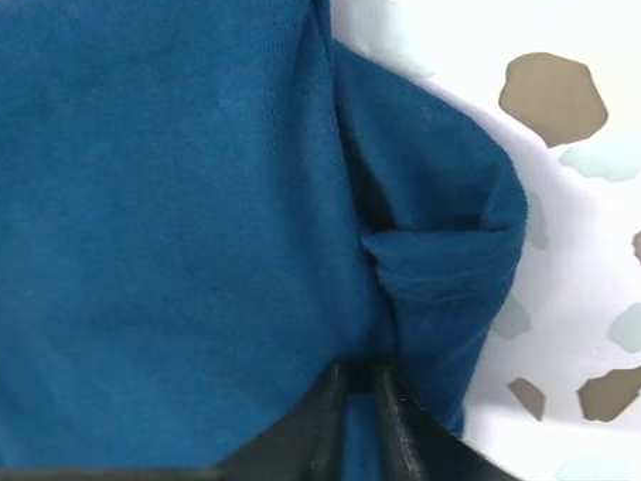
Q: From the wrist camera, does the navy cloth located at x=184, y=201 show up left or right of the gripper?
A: I'd say left.
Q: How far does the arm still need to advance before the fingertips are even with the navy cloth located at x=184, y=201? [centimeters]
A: Something like 2.2 centimeters.
